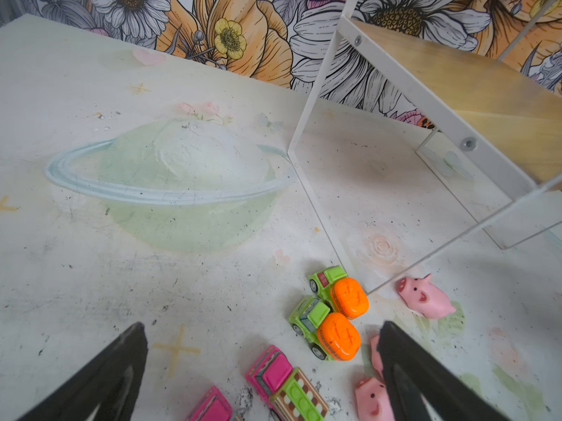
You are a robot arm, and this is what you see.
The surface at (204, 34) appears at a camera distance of 0.405 m.
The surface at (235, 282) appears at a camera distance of 0.213 m.
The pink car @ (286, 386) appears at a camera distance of 0.155 m.
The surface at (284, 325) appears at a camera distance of 0.208 m.
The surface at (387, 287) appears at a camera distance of 0.271 m.
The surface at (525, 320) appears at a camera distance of 0.312 m.
